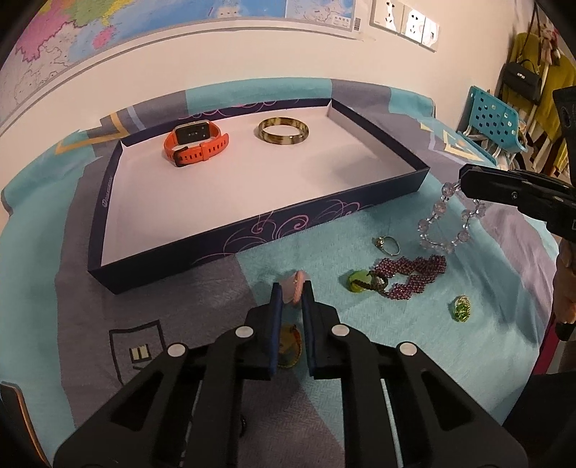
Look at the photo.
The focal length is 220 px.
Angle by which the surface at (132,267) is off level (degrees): 89
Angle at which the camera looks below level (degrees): 53
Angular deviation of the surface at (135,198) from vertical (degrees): 89
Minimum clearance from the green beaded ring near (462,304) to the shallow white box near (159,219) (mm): 105
